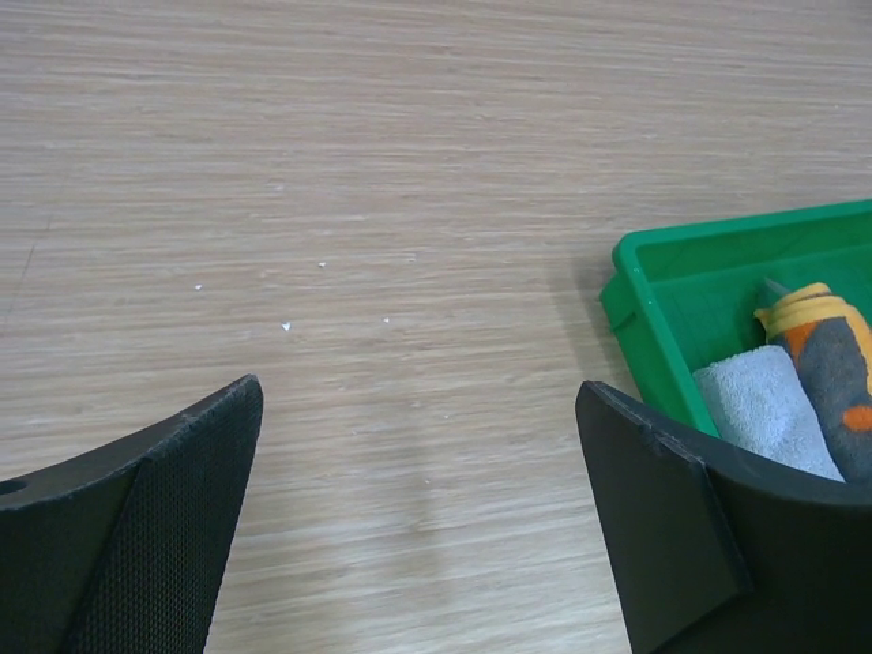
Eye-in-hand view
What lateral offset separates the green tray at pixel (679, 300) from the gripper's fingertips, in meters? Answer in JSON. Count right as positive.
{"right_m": 0.193}
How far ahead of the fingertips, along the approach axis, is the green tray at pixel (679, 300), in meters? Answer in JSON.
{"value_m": 0.200}
